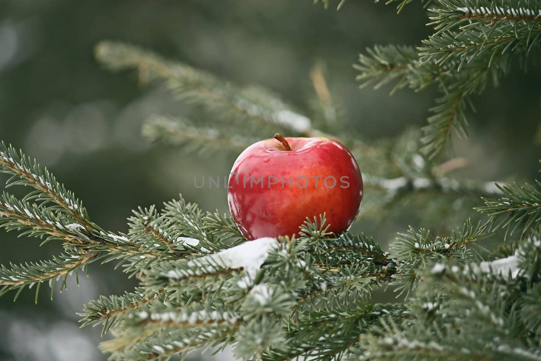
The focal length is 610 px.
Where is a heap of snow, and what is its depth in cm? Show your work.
Position in the image: (233, 260)
Opposite edges: (167, 275), (277, 246)
Apparent size = √((277 - 167)² + (275 - 246)²) = 114 px
Actual size ≈ 5.1 cm
Distance = focal length · actual size / apparent size = 610 · 5.1 / 114 = 27.3 cm
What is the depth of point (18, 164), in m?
0.295
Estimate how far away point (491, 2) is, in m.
0.282
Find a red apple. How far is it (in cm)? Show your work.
Position in the image: (293, 186)
Opposite edges: (227, 195), (361, 177)
Apparent size = √((361 - 227)² + (195 - 177)²) = 135 px
Actual size ≈ 7.2 cm
Distance = focal length · actual size / apparent size = 610 · 7.2 / 135 = 32.5 cm
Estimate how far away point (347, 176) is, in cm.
32.9
